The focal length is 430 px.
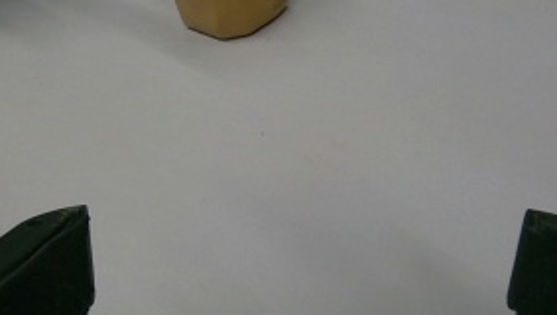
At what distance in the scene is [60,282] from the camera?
0.07 m

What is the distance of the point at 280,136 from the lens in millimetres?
230

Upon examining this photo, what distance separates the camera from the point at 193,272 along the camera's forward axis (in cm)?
17.5

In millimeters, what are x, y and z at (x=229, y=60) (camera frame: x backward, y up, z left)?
(-290, 65, 33)

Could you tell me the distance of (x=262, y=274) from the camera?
171 mm

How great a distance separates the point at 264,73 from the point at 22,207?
0.16m

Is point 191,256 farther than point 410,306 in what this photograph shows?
Yes

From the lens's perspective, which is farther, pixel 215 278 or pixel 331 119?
pixel 331 119

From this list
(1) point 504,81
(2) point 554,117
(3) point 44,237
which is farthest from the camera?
(1) point 504,81

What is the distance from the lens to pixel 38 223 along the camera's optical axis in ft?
0.26

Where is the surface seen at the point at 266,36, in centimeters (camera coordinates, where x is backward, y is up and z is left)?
(-30.8, 8.5, 0.9)

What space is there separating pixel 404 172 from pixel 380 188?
0.01m

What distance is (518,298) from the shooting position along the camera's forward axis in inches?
3.19

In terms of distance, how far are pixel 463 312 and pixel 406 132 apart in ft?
0.32

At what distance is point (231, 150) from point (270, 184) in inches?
1.30

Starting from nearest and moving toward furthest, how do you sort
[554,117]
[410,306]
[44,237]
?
1. [44,237]
2. [410,306]
3. [554,117]

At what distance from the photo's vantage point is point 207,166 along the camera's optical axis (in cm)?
21.9

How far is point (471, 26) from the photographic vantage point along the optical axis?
0.29m

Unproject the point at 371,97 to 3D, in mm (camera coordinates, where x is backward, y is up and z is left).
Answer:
(-247, 34, -52)

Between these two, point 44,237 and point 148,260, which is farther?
point 148,260

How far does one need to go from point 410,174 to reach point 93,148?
17.1cm

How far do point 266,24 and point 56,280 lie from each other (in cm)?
27.5

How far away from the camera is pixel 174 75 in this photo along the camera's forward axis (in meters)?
0.28
